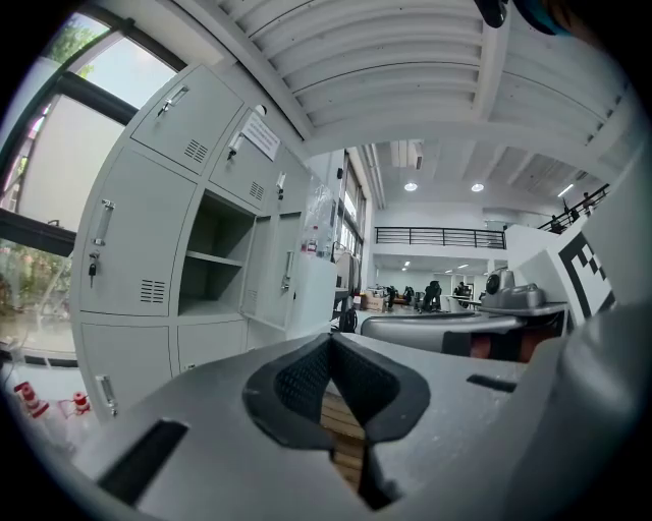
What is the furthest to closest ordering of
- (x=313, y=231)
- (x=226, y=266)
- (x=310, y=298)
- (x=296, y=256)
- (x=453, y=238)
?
(x=453, y=238), (x=313, y=231), (x=310, y=298), (x=226, y=266), (x=296, y=256)

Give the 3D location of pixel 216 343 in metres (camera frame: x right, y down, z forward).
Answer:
(-0.408, 0.310, 0.454)

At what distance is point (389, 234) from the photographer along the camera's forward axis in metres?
6.445

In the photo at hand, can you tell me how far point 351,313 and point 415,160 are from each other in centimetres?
497.9

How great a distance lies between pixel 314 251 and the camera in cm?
105.8

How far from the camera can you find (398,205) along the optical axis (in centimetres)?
644.1

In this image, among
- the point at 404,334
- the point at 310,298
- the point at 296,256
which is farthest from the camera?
the point at 310,298

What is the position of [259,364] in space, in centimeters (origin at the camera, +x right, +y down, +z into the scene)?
(-3.3, 5.2, 6.3)

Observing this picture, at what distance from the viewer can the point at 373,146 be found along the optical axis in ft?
12.540

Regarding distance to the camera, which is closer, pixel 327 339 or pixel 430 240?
pixel 327 339

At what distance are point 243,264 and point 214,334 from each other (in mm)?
306

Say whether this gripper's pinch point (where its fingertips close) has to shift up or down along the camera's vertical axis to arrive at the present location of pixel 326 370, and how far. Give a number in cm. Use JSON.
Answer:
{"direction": "down", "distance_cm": 2.5}

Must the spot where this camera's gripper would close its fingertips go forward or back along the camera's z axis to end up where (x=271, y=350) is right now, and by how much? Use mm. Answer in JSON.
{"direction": "back", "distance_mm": 31}

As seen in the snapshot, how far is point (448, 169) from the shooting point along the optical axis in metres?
4.101

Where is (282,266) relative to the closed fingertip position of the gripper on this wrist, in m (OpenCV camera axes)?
(-0.162, -0.030, 0.411)

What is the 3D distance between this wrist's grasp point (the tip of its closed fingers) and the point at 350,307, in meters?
2.548

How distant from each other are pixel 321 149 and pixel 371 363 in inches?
82.35

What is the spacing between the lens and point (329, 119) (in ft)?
4.708

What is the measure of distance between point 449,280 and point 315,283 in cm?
732.7

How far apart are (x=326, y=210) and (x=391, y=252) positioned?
5.686m

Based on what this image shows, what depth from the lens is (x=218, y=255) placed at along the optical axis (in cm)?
73.6

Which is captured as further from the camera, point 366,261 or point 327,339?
point 366,261

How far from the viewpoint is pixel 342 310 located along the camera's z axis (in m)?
2.157

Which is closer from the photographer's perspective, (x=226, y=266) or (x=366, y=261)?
(x=226, y=266)

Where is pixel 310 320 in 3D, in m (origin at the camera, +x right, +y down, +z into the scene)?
(-0.111, 0.398, 0.966)

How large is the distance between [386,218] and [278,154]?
6.693m

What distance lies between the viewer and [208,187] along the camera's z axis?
41.3 cm
